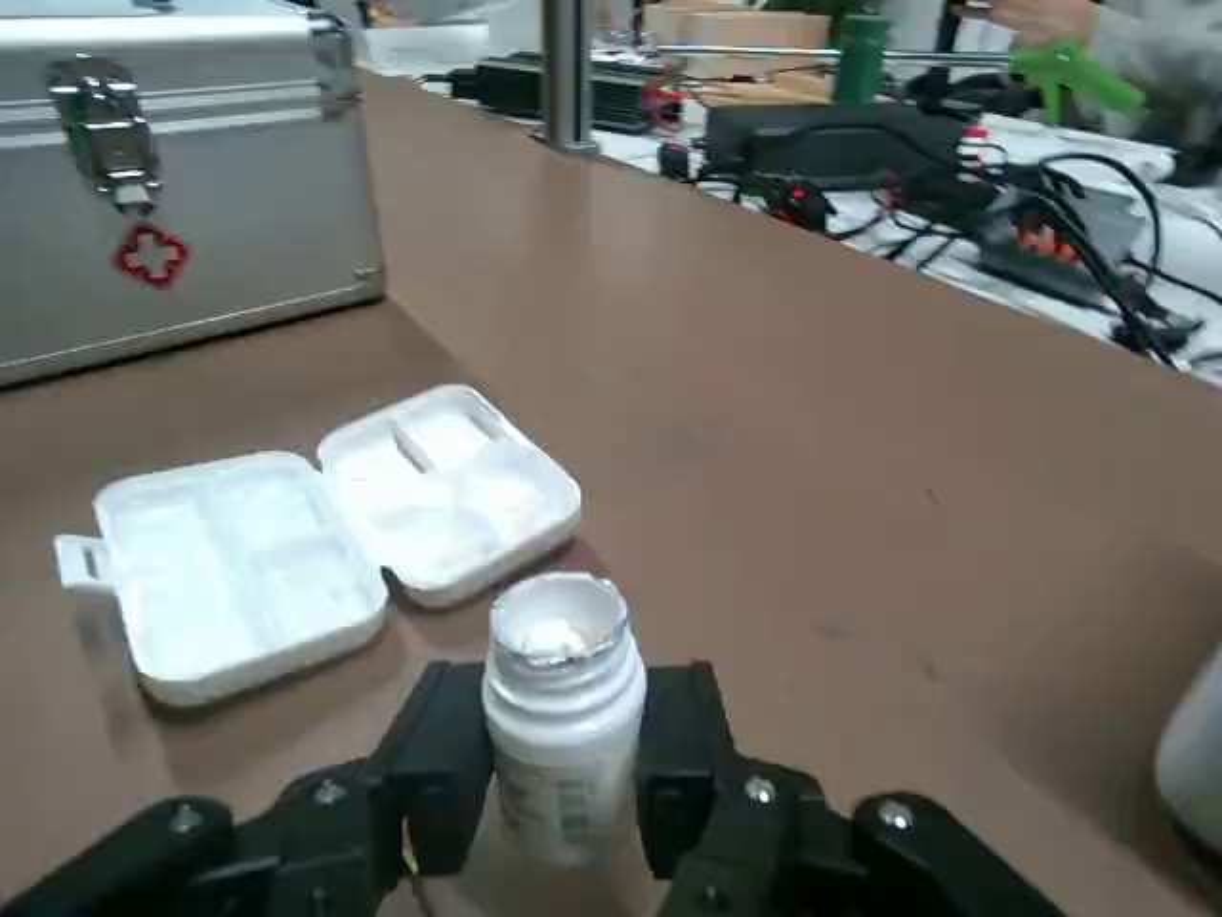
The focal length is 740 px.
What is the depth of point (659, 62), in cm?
121.3
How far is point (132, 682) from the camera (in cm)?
23.3
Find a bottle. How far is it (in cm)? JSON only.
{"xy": [556, 738], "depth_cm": 11.6}
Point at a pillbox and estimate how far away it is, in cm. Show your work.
Location: (316, 545)
Edge pixels: (118, 608), (544, 454)
Size in pixels = √((544 − 118)² + (608 − 454)²) = 453 px
True size ≈ 15.2 cm
Depth = focal length × true size / size in pixels = 740 × 15.2 / 453 = 24.8 cm
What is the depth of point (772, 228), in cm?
61.0
